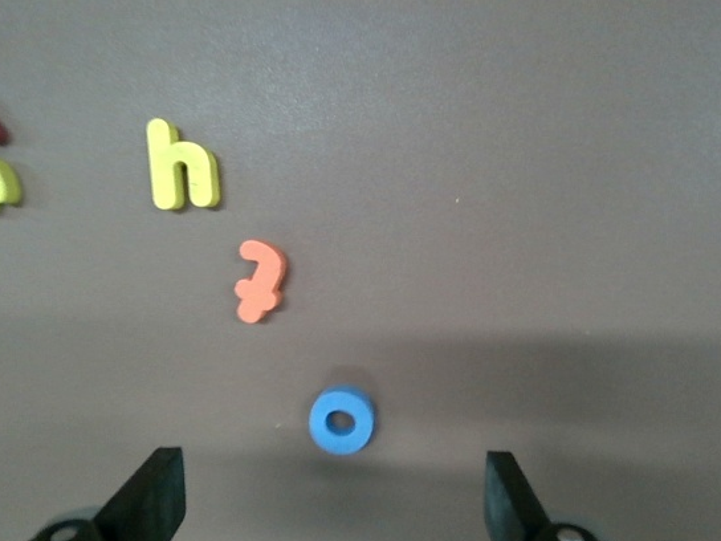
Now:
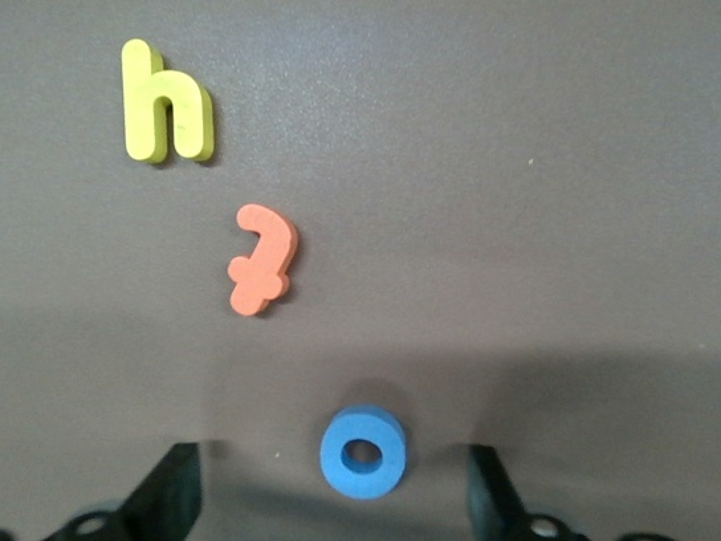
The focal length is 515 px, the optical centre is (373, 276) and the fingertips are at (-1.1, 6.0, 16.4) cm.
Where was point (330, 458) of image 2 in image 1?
[316, 425]
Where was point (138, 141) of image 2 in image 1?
[162, 194]
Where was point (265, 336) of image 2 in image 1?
[265, 337]
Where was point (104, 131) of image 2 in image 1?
[135, 186]
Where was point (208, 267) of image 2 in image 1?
[219, 287]
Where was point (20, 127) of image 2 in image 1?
[70, 185]
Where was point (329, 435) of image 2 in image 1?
[315, 408]
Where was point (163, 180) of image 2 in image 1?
[182, 222]
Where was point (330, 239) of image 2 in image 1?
[312, 262]
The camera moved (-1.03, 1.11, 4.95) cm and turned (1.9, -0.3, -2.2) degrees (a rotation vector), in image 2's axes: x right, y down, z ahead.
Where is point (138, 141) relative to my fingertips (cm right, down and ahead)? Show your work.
Match in image 1: (162, 194)
Lens distortion: small
Without the rotation = (162, 194) rotated by (-1.9, 0.3, 2.2) degrees = (169, 204)
Parallax in y = 204 − 141 = 63 px
Pixels from centre = 204 − 276 = -72 px
Depth = (focal length × move down − pixels from centre × move ahead) / parallax = (515 × 1.11 − (-72) × 4.95) / 63 = (571.65 − (-356.4)) / 63 = 928.05 / 63 = 14.7 cm
Right of the camera = (x − centre x) × depth / focal length = (138 − 373) × 14.7 / 515 = -6.7 cm
Down from the camera = (y − centre y) × depth / focal length = (141 − 276) × 14.7 / 515 = -3.9 cm
From the fingertips = (right, down, depth) − fingertips = (-6.7, -3.9, 14.7) − (-1.1, 6.0, 16.4) = (-5.6, -9.9, -1.7) cm
Between the fingers? no
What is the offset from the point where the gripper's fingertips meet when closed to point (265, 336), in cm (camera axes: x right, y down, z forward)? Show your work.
Match in image 1: (265, 337)
Lens distortion: small
Without the rotation = (265, 337) rotated by (-1.9, 0.3, 2.2) degrees = (265, 350)
Parallax in y = 350 − 336 = 14 px
Pixels from centre = 350 − 276 = 74 px
Depth = (focal length × move down − pixels from centre × move ahead) / parallax = (515 × 1.11 − 74 × 4.95) / 14 = (571.65 − 366.3) / 14 = 205.35 / 14 = 14.7 cm
Right of the camera = (x − centre x) × depth / focal length = (265 − 373) × 14.7 / 515 = -3.1 cm
Down from the camera = (y − centre y) × depth / focal length = (336 − 276) × 14.7 / 515 = 1.7 cm
From the fingertips = (right, down, depth) − fingertips = (-3.1, 1.7, 14.7) − (-1.1, 6.0, 16.4) = (-2.0, -4.3, -1.7) cm
Between the fingers? no
